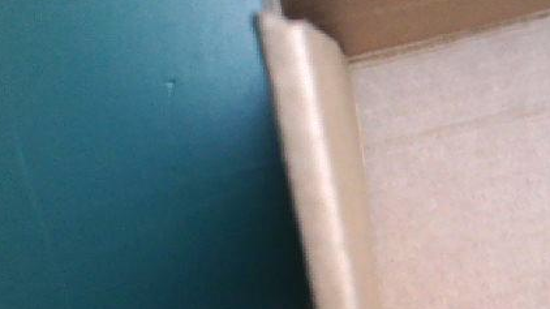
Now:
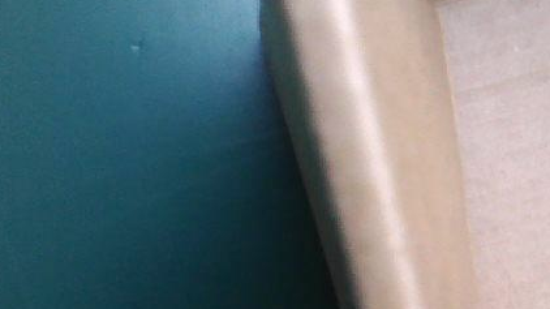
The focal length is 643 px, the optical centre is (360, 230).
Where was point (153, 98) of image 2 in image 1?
[183, 127]
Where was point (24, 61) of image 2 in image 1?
[74, 95]
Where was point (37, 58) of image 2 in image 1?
[85, 91]
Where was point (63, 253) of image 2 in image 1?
[100, 261]
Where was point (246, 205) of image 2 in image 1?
[261, 221]
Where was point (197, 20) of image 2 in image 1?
[223, 61]
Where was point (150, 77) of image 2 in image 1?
[181, 109]
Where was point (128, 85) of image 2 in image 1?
[162, 116]
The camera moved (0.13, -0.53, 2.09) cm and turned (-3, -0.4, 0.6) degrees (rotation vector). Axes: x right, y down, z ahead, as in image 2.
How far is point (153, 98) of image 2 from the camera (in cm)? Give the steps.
Same point in image 1: (183, 127)
Lens distortion: small
With the camera's turn undone = (183, 127) rotated by (3, 0.4, -0.6) degrees = (185, 94)
Disparity in x = 185 - 153 = 32 px
Pixels from centre = 185 - 360 = -175 px
Depth = (focal length × move right - pixels from centre × move ahead) / disparity = (643 × 0.13 - (-175) × 2.09) / 32 = (83.59 - (-365.75)) / 32 = 449.34 / 32 = 14.0 cm
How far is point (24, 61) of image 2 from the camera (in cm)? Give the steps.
Same point in image 1: (74, 95)
Lens distortion: small
With the camera's turn undone = (74, 95) rotated by (3, 0.4, -0.6) degrees = (74, 63)
Disparity in x = 74 - 24 = 50 px
Pixels from centre = 74 - 360 = -286 px
Depth = (focal length × move right - pixels from centre × move ahead) / disparity = (643 × 0.13 - (-286) × 2.09) / 50 = (83.59 - (-597.74)) / 50 = 681.33 / 50 = 13.6 cm
